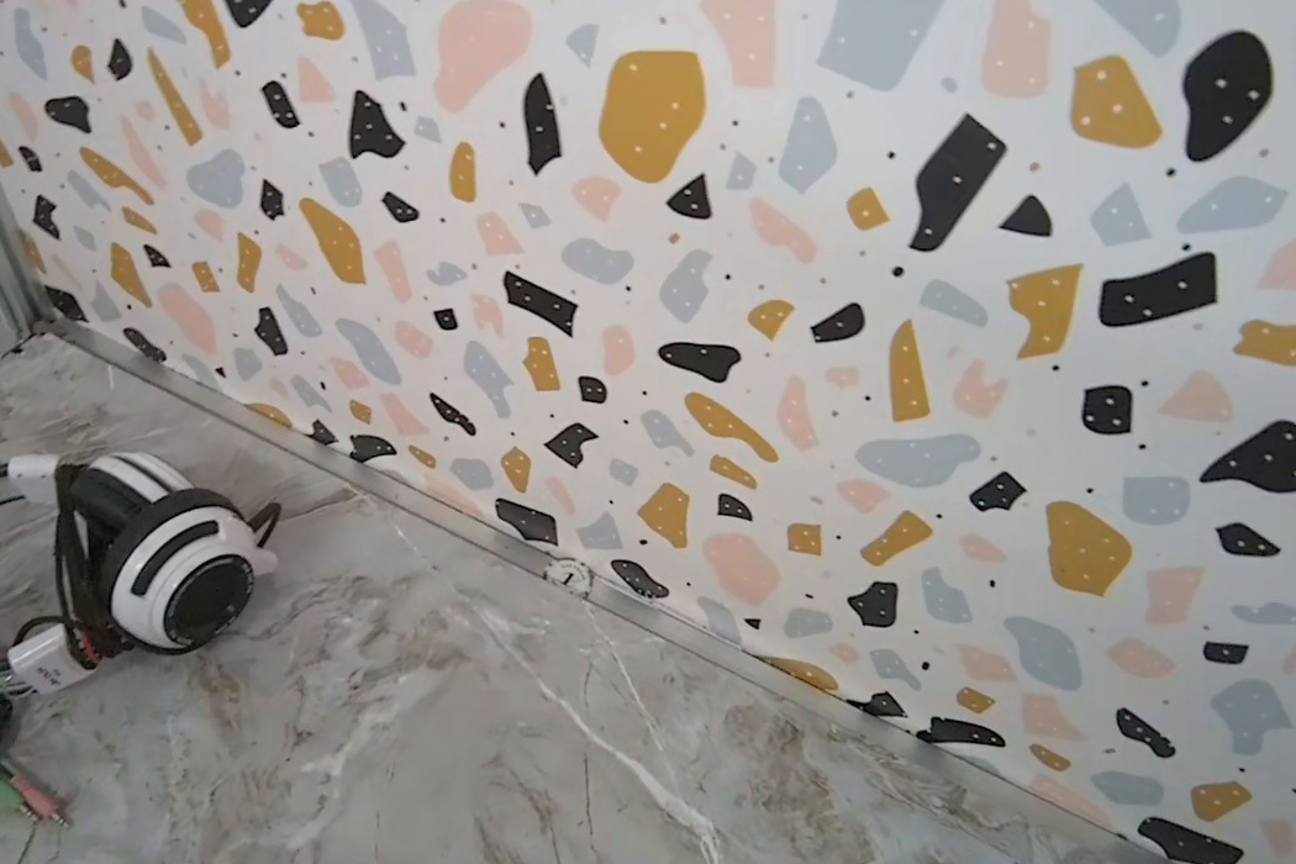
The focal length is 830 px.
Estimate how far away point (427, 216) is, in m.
0.53
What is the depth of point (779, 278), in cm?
44.5
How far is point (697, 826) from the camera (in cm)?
53.2
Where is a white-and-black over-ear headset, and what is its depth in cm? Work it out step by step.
Position in the image: (162, 554)
Edges: (71, 463), (86, 675)
Apparent span = sqrt((86 - 71)^2 + (675 - 463)^2) = 213 px
Real span ≈ 13.7 cm
Distance from the camera = focal length * real span / apparent span = 830 * 13.7 / 213 = 53.4 cm
